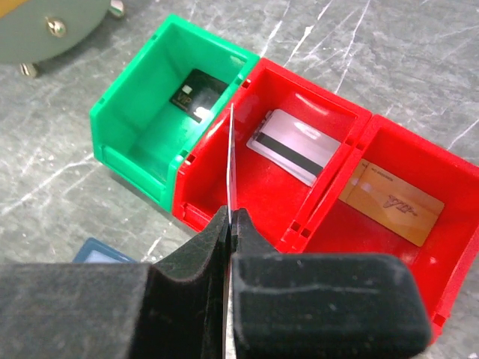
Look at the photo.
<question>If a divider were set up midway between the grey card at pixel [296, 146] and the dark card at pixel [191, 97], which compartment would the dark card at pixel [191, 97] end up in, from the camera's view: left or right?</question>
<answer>left</answer>
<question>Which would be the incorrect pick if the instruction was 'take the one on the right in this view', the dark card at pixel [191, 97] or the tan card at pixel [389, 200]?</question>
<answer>the dark card</answer>
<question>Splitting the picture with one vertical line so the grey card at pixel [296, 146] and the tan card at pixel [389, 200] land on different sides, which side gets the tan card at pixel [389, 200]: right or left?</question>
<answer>right</answer>
